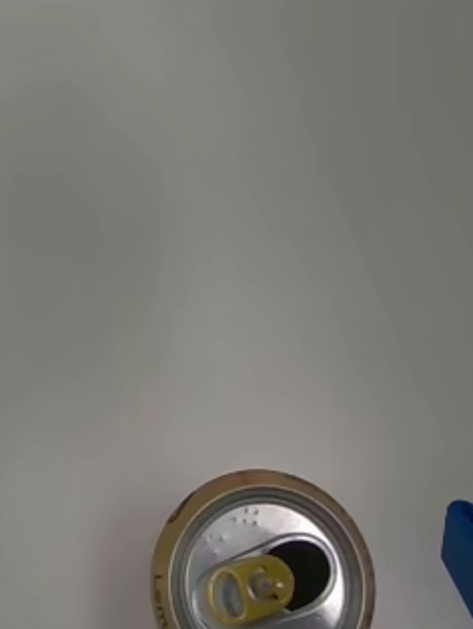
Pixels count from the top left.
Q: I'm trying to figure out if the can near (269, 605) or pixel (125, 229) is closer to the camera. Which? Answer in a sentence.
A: Between the can near (269, 605) and pixel (125, 229), the lens is nearest to the can near (269, 605).
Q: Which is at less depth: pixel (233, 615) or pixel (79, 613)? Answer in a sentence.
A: In the depth comparison of pixel (233, 615) and pixel (79, 613), the closer one is pixel (233, 615).
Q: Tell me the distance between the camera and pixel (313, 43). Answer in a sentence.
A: The depth of pixel (313, 43) is 43 cm.
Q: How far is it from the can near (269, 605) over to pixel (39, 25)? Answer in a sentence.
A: The Euclidean distance from the can near (269, 605) to pixel (39, 25) measures 34 cm.
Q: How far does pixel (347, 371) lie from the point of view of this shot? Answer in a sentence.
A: The estimated depth of pixel (347, 371) from the camera is 37 cm.
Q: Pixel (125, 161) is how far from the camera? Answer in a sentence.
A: Judging by eye, pixel (125, 161) is 40 cm from the camera.
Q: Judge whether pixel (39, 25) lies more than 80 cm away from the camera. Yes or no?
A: no
